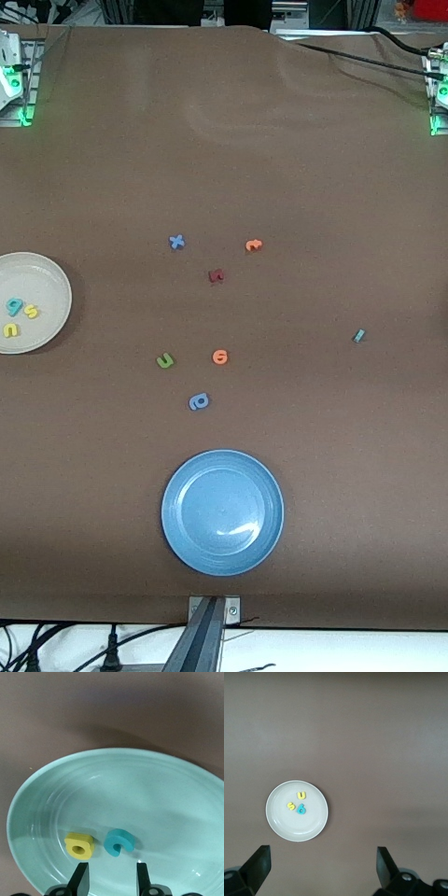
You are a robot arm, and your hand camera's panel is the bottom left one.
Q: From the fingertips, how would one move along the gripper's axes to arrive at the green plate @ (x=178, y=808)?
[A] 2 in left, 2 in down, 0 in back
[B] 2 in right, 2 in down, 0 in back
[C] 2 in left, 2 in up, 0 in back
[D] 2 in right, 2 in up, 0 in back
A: D
